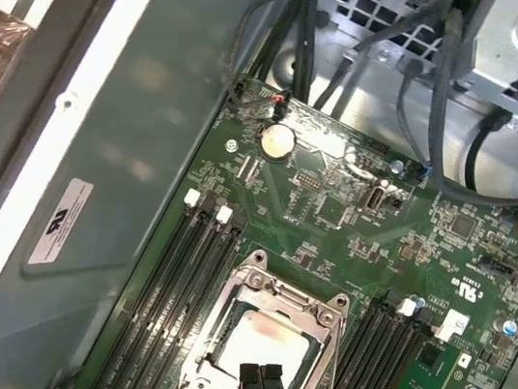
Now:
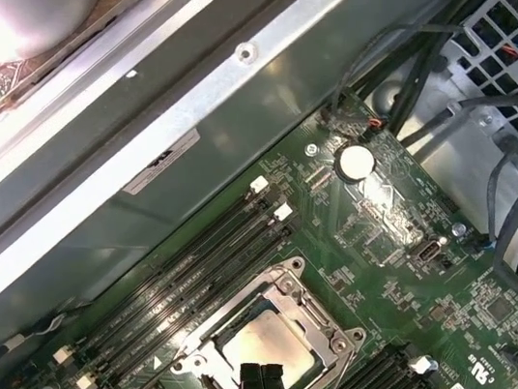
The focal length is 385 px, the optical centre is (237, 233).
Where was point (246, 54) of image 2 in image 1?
[68, 103]
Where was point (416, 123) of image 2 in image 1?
[322, 82]
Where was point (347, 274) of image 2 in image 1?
[309, 248]
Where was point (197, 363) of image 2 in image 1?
[201, 386]
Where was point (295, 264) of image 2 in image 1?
[257, 258]
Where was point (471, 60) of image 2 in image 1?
[347, 6]
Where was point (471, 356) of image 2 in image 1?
[453, 280]
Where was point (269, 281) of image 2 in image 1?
[238, 283]
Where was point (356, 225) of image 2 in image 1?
[300, 200]
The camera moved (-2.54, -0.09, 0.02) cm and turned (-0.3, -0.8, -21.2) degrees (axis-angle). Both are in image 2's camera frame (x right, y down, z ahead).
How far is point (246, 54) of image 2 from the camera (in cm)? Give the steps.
Match in image 1: (68, 103)
Lens distortion: small
Without the rotation = (68, 103) rotated by (0.3, 0.8, 21.2) degrees = (132, 50)
Disparity in x = 132 - 246 = -114 px
Pixels from centre = 132 - 237 = -105 px
Depth = (focal length * move right - pixels from centre * move ahead) / disparity = (385 * (-2.54) - (-105) * 0.02) / (-114) = (-977.9 - (-2.1)) / (-114) = -975.8 / (-114) = 8.6 cm
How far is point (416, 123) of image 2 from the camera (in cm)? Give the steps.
Match in image 1: (322, 82)
Lens distortion: small
Without the rotation = (322, 82) rotated by (0.3, 0.8, 21.2) degrees = (377, 121)
Disparity in x = 377 - 416 = -39 px
Pixels from centre = 377 - 237 = 140 px
Depth = (focal length * move right - pixels from centre * move ahead) / disparity = (385 * (-2.54) - 140 * 0.02) / (-39) = (-977.9 - 2.8) / (-39) = -980.7 / (-39) = 25.1 cm
